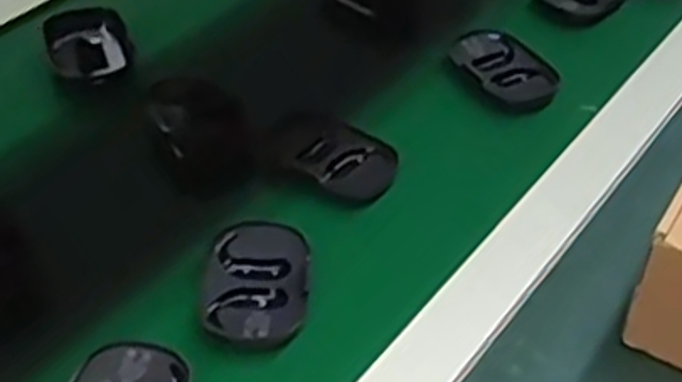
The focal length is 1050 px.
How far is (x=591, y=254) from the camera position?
627 mm

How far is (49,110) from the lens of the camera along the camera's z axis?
73.8cm

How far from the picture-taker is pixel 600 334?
22.64 inches

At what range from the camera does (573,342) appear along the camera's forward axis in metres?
0.577

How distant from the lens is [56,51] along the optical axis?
76.0 cm

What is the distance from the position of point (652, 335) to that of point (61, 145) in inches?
16.44

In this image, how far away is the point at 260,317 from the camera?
56.9 centimetres

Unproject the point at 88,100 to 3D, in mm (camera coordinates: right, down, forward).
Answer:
(-174, -63, 733)

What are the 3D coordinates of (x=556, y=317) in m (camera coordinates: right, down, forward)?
(0.122, 0.072, 0.590)

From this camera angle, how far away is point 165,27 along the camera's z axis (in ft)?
2.709

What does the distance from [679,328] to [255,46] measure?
0.403 metres

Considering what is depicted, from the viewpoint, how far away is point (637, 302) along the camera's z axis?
0.550m

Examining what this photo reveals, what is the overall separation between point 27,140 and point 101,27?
10.1cm

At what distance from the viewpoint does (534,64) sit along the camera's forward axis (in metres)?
0.750

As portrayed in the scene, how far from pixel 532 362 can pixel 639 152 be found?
0.900 feet

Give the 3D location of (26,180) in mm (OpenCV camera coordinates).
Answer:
(-218, -7, 743)

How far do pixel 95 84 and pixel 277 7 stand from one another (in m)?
0.170
